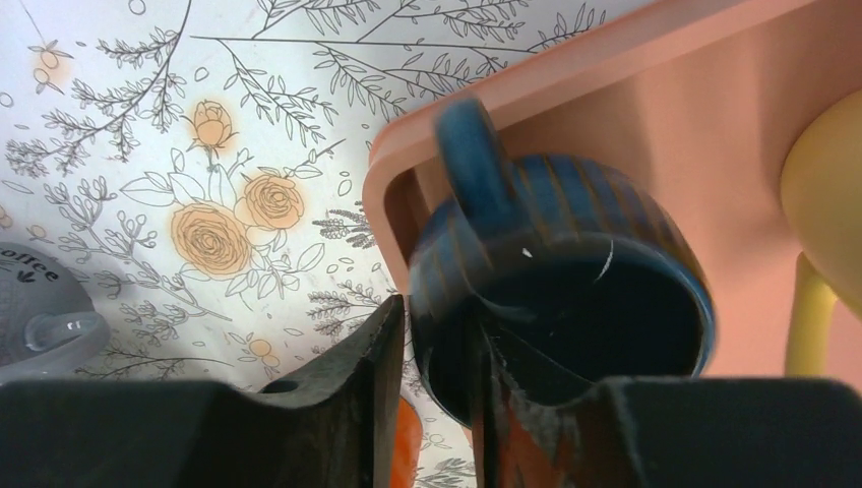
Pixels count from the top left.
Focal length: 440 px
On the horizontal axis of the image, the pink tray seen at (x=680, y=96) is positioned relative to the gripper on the right.
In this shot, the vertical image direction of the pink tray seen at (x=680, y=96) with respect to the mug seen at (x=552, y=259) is up.
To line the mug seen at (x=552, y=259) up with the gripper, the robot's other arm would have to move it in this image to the left.
